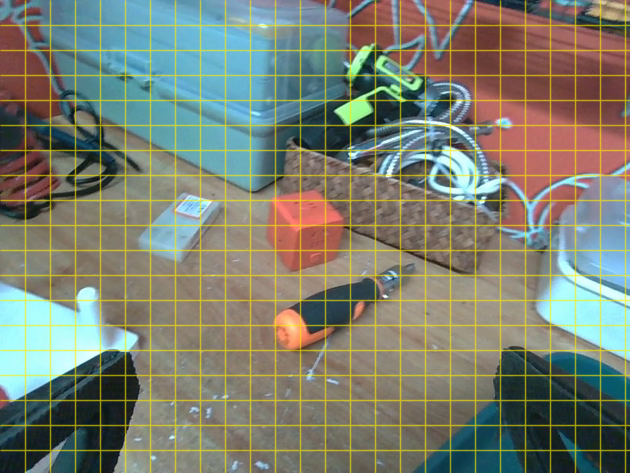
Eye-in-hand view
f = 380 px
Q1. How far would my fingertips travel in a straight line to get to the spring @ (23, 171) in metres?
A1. Approx. 0.190 meters.

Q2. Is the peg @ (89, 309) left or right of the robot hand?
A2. Left.

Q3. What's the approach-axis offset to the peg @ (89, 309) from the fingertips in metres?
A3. Approx. 0.130 meters.

